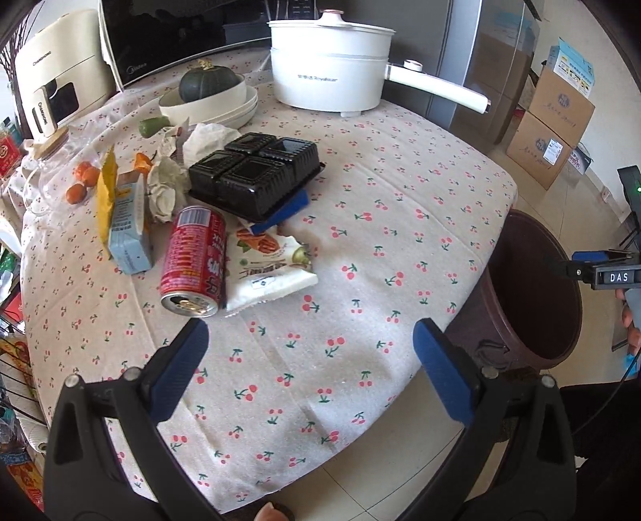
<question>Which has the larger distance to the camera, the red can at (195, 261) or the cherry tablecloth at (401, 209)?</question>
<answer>the cherry tablecloth</answer>
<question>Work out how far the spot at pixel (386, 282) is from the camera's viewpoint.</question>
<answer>20.1 cm</answer>
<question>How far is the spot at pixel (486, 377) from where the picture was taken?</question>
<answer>5.9 cm</answer>
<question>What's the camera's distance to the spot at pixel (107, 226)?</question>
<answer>17.7 cm</answer>
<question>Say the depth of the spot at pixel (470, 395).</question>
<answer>5.5 cm</answer>
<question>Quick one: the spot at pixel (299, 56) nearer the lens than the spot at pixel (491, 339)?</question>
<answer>no</answer>
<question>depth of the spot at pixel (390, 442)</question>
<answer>36.0 cm</answer>
